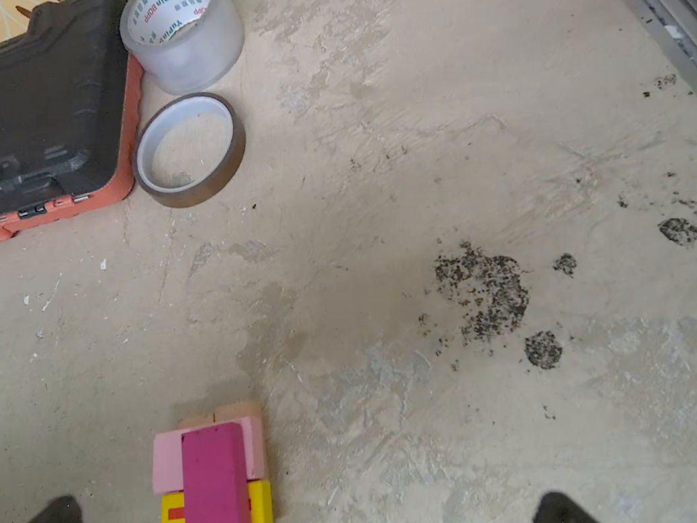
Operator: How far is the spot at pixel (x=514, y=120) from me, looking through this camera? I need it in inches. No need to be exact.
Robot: Around 12 in.
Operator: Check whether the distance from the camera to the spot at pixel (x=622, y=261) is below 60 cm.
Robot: Yes
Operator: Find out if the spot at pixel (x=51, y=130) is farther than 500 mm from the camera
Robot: No
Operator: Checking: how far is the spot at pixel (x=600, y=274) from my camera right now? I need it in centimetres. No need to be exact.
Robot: Estimated at 26 cm.
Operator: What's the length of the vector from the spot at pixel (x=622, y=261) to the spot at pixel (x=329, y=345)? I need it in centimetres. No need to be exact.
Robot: 17 cm
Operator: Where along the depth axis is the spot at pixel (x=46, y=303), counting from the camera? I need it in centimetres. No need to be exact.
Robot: Somewhere near 33 cm.
